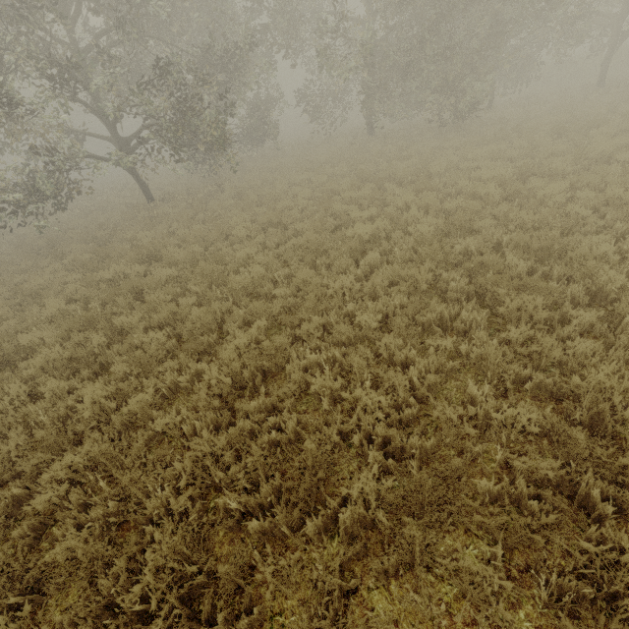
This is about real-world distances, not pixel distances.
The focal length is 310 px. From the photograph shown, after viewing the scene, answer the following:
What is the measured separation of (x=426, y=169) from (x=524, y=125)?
709 cm

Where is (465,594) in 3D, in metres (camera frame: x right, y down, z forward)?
(1.23, 2.27, 2.56)

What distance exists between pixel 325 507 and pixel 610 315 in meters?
4.65

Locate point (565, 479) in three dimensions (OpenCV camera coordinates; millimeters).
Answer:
(2327, 1525, 2914)

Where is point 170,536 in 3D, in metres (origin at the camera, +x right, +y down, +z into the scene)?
(-1.30, 2.01, 2.85)

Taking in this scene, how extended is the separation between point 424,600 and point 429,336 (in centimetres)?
328

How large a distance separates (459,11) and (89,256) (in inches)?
723

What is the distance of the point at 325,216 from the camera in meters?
10.0

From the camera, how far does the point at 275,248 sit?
8906mm

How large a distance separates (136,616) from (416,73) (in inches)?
796

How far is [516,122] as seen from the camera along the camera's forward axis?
51.1 ft

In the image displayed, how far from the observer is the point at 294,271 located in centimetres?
745

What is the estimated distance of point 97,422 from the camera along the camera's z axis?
4.92 meters

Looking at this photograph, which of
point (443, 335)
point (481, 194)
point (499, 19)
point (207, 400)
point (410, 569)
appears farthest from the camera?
point (499, 19)

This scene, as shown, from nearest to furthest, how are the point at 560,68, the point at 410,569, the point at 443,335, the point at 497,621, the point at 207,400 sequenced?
1. the point at 497,621
2. the point at 410,569
3. the point at 207,400
4. the point at 443,335
5. the point at 560,68

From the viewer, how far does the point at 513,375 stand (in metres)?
3.89

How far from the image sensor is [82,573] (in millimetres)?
2932

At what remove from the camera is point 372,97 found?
17078mm

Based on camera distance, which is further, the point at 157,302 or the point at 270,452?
the point at 157,302

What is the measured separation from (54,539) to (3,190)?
13.9 m

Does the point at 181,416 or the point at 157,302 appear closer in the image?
the point at 181,416

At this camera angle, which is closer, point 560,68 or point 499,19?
point 499,19

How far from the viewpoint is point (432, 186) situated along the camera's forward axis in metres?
10.2
